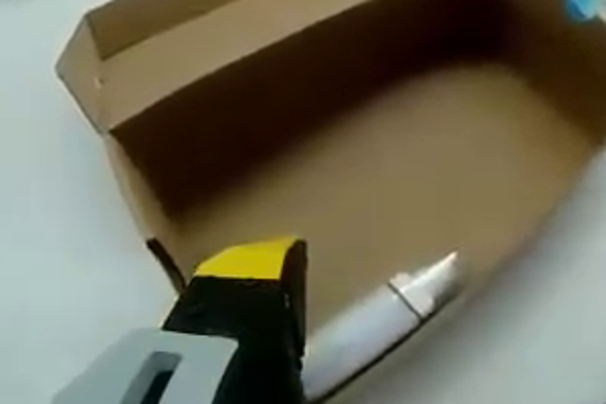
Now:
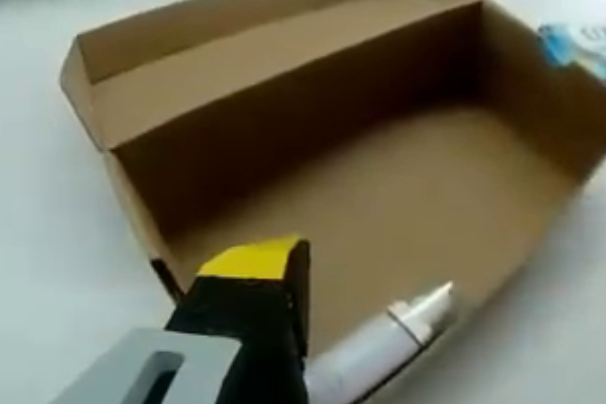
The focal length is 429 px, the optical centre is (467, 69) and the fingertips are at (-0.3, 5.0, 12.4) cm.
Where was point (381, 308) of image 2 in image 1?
[382, 280]
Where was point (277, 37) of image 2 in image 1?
out of view
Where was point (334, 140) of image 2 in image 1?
[346, 102]
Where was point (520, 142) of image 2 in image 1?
[538, 99]
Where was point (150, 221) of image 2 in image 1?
[151, 199]
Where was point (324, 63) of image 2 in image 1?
[335, 22]
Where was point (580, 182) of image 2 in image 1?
[599, 147]
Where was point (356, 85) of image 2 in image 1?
[365, 45]
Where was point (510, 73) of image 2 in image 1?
[527, 27]
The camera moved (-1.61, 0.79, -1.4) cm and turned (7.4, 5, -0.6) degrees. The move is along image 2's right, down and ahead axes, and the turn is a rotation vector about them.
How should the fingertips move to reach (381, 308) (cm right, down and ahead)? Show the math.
In image 1: (382, 280)
Lens distortion: too large to triangulate
Depth ~ 21.5 cm
Right of the camera ~ -4.9 cm
Down from the camera ~ 13.7 cm
Offset = (right, down, depth) - fingertips = (-4.9, 13.7, 21.5) - (-0.3, 5.0, 12.4) = (-4.6, 8.7, 9.1) cm
Between the fingers? no
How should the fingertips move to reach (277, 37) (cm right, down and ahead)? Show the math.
In image 1: out of view, so can't triangulate
Depth ~ 29.3 cm
Right of the camera ~ -13.9 cm
Down from the camera ~ -2.3 cm
Offset = (right, down, depth) - fingertips = (-13.9, -2.3, 29.3) - (-0.3, 5.0, 12.4) = (-13.6, -7.3, 16.9) cm
Between the fingers? no
